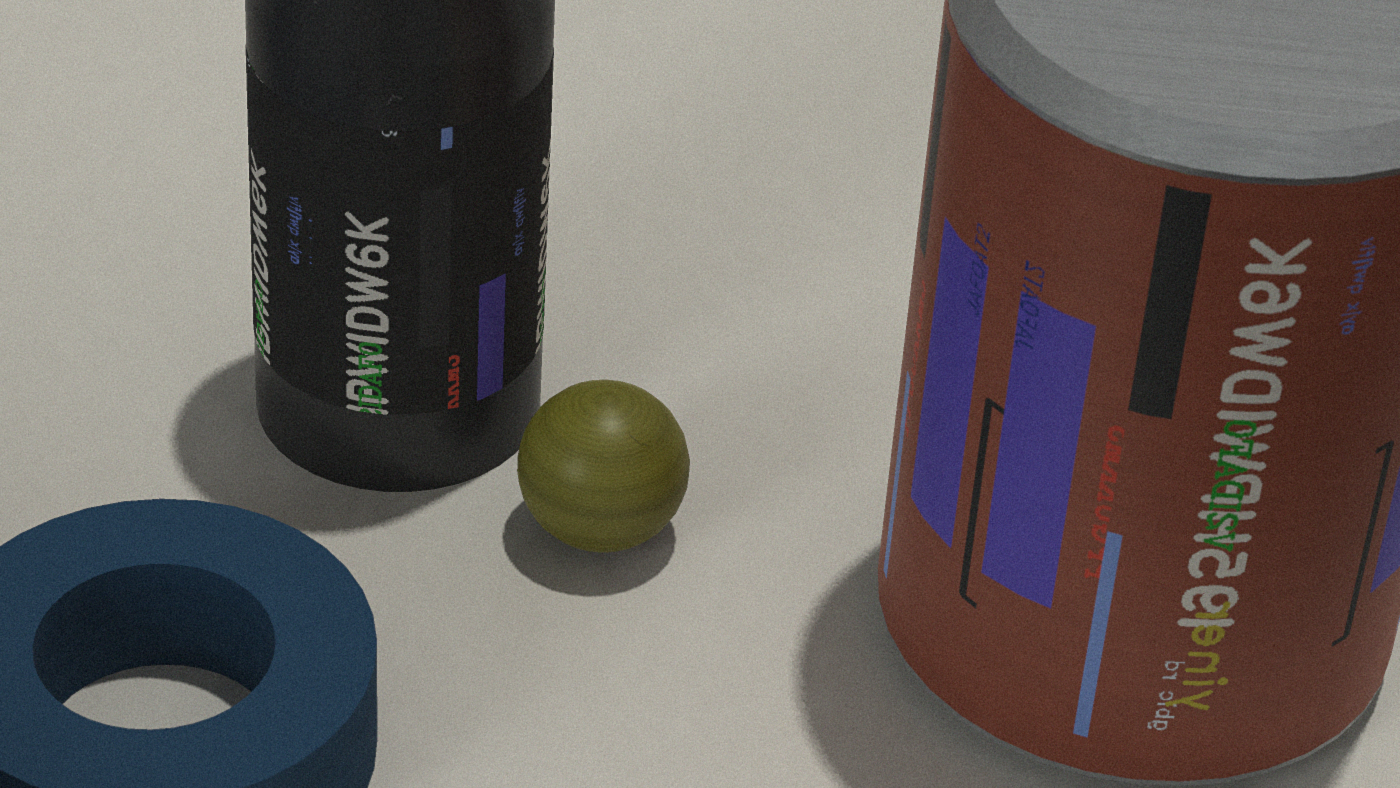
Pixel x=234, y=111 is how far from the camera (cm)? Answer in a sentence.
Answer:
In this image, the depth of pixel x=234, y=111 is roughly 61.0 cm.
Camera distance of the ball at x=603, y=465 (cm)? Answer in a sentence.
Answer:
From the lens, the ball at x=603, y=465 is about 51.3 cm away.
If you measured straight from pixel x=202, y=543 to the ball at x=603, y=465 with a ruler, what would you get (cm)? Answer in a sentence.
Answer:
The straight-line distance between pixel x=202, y=543 and the ball at x=603, y=465 is 5.8 cm.
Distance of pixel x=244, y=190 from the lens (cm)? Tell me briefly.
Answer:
Along the camera's viewing axis, pixel x=244, y=190 is 59.3 cm out.
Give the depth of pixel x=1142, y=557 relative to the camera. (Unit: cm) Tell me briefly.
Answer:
Judging by eye, pixel x=1142, y=557 is 46.8 cm from the camera.
